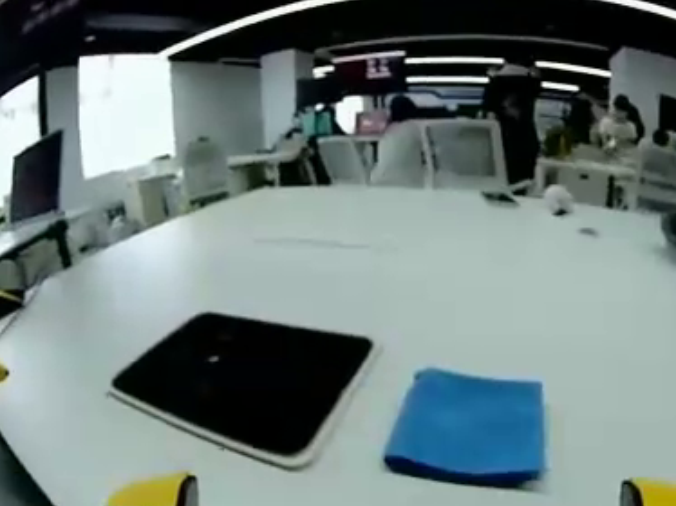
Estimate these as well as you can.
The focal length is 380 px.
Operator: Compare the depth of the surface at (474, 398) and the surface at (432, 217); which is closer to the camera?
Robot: That's the surface at (474, 398).
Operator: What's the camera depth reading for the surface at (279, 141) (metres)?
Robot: Close to 5.0m.
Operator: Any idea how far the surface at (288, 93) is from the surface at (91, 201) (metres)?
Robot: Roughly 3.9m.
